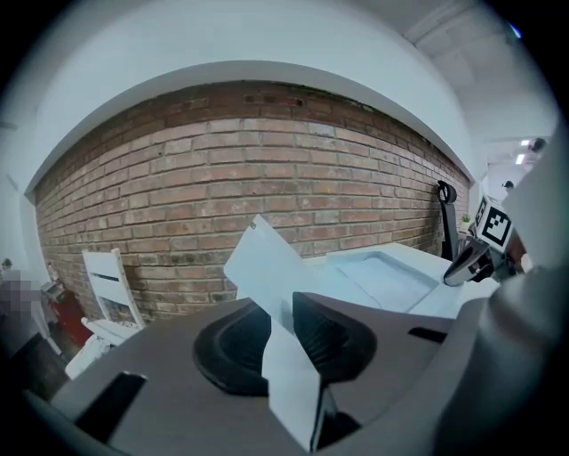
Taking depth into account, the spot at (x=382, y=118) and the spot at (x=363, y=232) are 619 mm apart.
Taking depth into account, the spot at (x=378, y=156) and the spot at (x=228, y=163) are 665 mm apart.
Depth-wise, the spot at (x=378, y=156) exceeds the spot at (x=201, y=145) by 135 mm.
